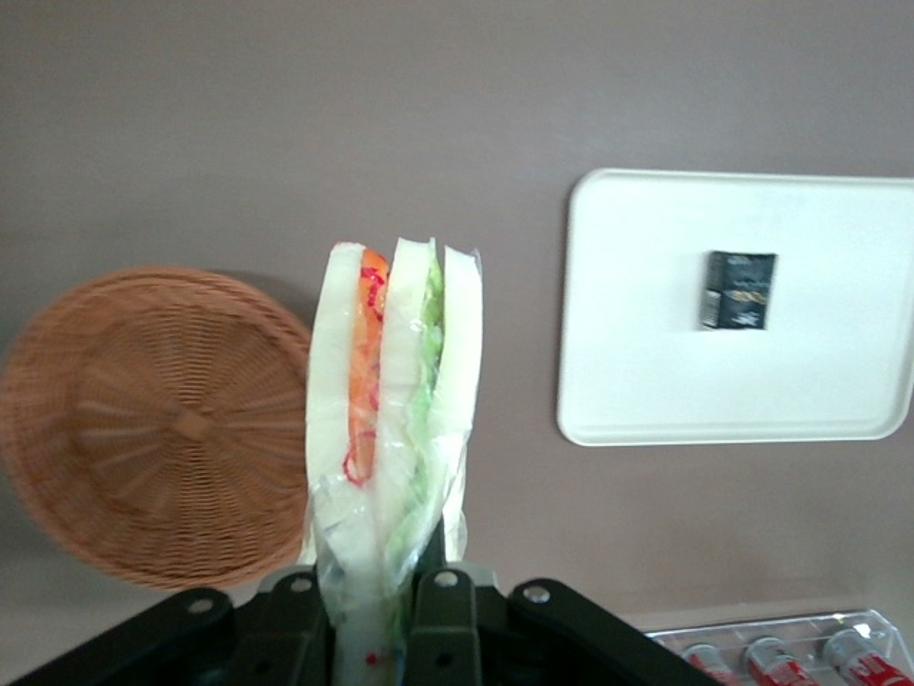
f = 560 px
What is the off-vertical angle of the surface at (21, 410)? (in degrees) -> 28
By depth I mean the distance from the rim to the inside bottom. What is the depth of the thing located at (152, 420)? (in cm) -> 5.0
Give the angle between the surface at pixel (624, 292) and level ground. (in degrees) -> 1
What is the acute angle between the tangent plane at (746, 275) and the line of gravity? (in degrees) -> 85
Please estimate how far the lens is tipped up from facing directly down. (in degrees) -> 13
